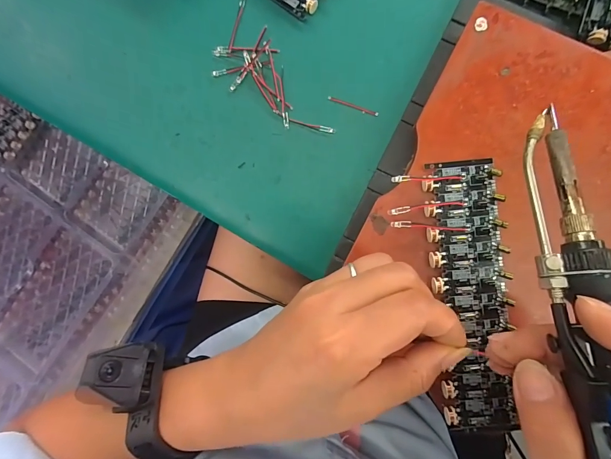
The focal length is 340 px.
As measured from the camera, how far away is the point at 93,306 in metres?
0.44

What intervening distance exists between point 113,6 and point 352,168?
0.24m

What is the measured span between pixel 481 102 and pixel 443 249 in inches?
3.77

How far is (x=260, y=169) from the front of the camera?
0.866ft

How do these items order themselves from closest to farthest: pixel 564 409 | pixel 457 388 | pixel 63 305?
1. pixel 564 409
2. pixel 457 388
3. pixel 63 305

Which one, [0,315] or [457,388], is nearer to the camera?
[457,388]

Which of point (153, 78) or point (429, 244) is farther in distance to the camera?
point (153, 78)

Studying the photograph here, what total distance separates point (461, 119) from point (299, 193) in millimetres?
122

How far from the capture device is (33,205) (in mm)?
435

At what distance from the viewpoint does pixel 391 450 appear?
0.30m

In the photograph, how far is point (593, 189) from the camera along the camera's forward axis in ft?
0.68

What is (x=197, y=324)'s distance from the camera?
46.1 cm

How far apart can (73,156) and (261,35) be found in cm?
31.8

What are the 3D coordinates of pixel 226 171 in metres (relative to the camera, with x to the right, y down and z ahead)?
(-0.062, -0.046, 0.267)

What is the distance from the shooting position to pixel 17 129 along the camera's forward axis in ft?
1.42

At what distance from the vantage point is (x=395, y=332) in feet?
0.48

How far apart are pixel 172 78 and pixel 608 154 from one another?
31.2 cm

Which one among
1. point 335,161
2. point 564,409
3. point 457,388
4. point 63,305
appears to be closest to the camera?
point 564,409

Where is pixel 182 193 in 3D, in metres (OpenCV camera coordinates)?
(-0.098, -0.029, 0.271)

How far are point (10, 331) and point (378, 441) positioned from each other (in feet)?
1.48

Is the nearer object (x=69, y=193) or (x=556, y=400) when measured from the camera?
(x=556, y=400)

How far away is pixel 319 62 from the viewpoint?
0.857 feet

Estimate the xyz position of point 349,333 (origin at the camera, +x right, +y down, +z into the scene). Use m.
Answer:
(0.019, 0.044, 0.144)
